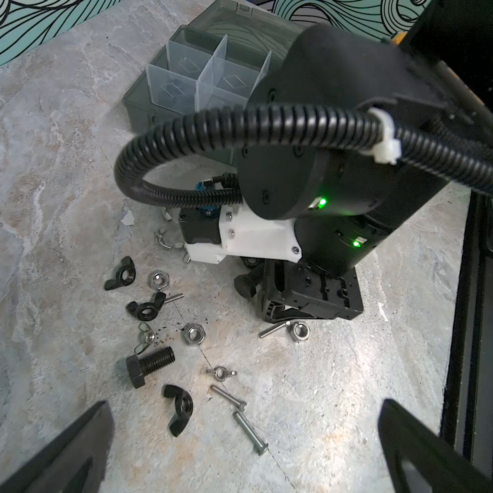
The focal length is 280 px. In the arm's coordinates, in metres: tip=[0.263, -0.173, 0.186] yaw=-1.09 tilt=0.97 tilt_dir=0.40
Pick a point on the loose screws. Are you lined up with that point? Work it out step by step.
Loose screws: pixel (247, 431)
Where the gripper would land, going straight down: (224, 409)
Offset right in the image ~ 0.021 m
Offset up in the image ~ -0.016 m
Image right, in the arm's axes = (cos(yaw), sin(yaw)) = (cos(-1.09), sin(-1.09)) = (0.462, -0.887)
Image up, in the arm's axes = (-sin(yaw), cos(yaw)) = (0.887, 0.462)
Move = offset right * image right + offset up * image up = 0.021 * (0.462, -0.887) + (-0.016) * (0.887, 0.462) = (-0.004, -0.026) m
Goal = tip + move = (0.263, -0.173) + (-0.004, -0.026) = (0.259, -0.199) m
Length of the move = sqrt((-0.004)**2 + (-0.026)**2) = 0.026 m
Lined up (within 0.02 m)? 0.026 >= 0.02, so no
